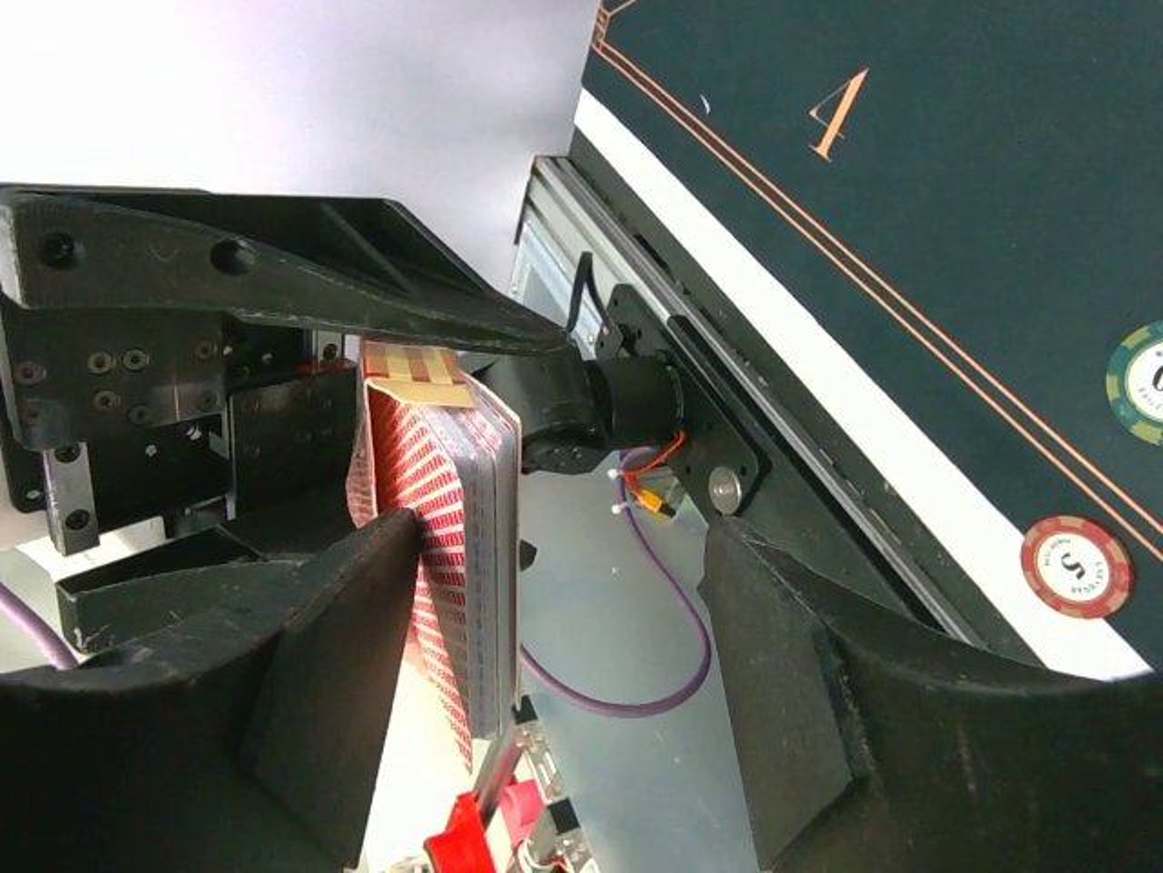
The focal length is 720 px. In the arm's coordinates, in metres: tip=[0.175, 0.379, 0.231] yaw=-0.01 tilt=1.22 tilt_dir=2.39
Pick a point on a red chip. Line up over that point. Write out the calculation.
Red chip: pixel (1076, 564)
Where the gripper would land: (1142, 439)
Error right in the picture ~ -0.015 m
Error up in the picture ~ -0.051 m
Picture right, in the arm's axes = (cos(yaw), sin(yaw)) = (cos(-0.01), sin(-0.01)) = (1.000, -0.010)
Picture up, in the arm's axes = (-sin(yaw), cos(yaw)) = (0.010, 1.000)
Move = error right * picture right + error up * picture up = -0.015 * (1.000, -0.010) + (-0.051) * (0.010, 1.000) = (-0.016, -0.051) m
New position = tip + move = (0.175, 0.379) + (-0.016, -0.051) = (0.159, 0.328) m
Distance to move = sqrt((-0.016)**2 + (-0.051)**2) = 0.053 m
Already lined up (within 0.02 m)? 0.053 >= 0.02, so no
